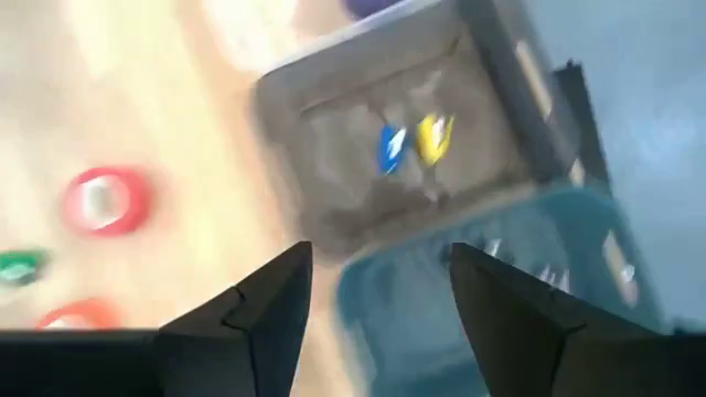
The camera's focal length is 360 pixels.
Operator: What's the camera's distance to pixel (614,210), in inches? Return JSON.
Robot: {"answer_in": 9.3}
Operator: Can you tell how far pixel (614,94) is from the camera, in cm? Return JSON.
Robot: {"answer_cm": 31.4}
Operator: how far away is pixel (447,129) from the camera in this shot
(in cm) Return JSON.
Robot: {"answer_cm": 31.3}
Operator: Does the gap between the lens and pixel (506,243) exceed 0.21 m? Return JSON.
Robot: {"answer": true}
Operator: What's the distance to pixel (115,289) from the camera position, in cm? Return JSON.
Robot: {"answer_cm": 33.8}
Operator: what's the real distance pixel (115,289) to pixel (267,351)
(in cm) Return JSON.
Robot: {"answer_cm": 34.7}
